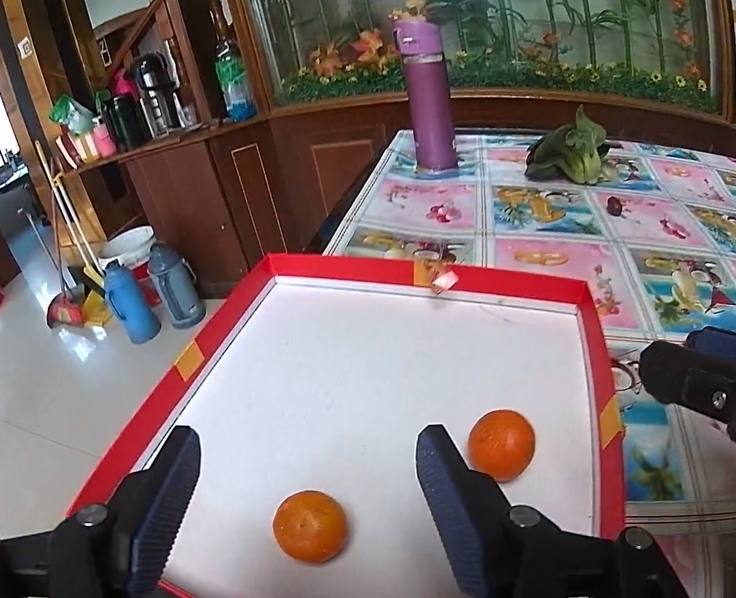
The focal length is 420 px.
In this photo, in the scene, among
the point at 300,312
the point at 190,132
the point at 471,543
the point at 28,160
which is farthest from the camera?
the point at 28,160

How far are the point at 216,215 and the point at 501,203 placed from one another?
1.284 metres

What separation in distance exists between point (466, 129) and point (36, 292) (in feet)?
9.395

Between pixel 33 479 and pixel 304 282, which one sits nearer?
pixel 304 282

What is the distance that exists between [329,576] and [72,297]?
2.253m

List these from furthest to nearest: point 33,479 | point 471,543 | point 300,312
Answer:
1. point 33,479
2. point 300,312
3. point 471,543

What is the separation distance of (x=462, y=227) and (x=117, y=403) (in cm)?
140.4

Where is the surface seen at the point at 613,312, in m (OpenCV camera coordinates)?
(0.203, 0.007, 0.302)

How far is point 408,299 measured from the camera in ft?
1.070

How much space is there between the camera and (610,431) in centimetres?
18.4

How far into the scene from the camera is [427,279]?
12.42 inches

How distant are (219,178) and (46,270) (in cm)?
215.3

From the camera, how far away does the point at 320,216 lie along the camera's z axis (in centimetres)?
161.6

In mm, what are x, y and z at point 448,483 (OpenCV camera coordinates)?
(20, 43, 91)

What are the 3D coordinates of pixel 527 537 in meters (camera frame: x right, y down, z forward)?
(0.033, 0.045, 0.068)

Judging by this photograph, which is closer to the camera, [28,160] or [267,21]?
[267,21]

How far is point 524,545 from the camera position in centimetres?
6.5

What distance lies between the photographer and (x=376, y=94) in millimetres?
1312

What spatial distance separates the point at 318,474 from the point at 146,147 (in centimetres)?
157.1

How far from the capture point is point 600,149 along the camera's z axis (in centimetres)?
51.6

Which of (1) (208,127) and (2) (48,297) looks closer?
(1) (208,127)

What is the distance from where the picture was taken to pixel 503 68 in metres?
1.239

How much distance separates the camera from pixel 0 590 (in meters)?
0.038
